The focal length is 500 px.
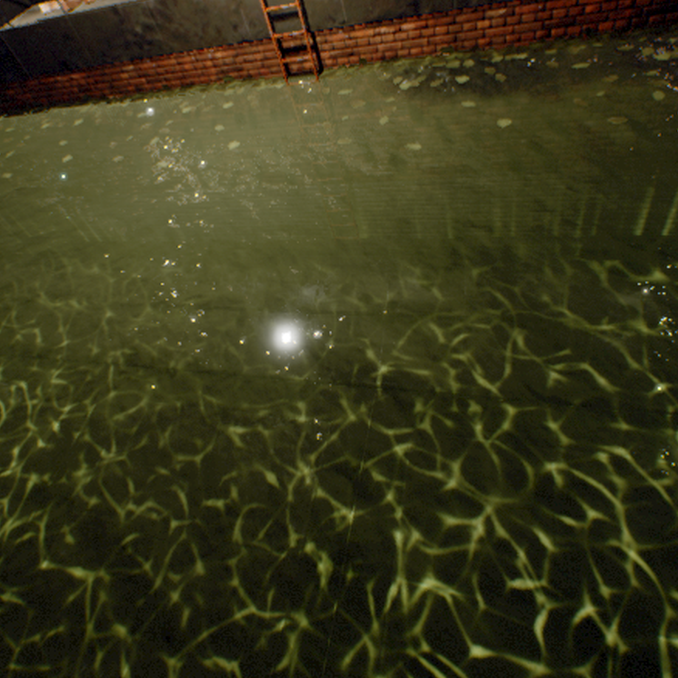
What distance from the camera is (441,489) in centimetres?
698

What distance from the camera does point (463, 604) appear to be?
6.23m

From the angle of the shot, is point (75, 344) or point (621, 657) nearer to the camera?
point (621, 657)

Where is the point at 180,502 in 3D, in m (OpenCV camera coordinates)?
(-2.41, 2.41, 7.73)

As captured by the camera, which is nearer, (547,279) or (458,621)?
(458,621)

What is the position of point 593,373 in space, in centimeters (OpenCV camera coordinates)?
(355, 44, 712)

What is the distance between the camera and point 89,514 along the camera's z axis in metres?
7.88

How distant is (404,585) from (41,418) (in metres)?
7.08

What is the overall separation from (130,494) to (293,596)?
3.14 meters

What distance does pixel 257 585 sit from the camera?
6.81 meters

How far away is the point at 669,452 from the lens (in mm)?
6513

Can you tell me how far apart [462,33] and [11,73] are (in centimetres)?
663

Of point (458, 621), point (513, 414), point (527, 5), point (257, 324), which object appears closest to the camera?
point (527, 5)

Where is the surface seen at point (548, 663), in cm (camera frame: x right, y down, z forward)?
(222, 341, 577)

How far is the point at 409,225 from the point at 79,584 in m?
7.23

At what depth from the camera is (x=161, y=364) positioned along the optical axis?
29.5ft

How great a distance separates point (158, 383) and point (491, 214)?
250 inches

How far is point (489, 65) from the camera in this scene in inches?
222

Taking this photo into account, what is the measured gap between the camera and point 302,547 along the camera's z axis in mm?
6859

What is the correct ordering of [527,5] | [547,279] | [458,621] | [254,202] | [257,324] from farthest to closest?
[257,324]
[254,202]
[547,279]
[458,621]
[527,5]

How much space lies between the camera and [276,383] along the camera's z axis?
8357mm

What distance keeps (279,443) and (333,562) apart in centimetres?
195
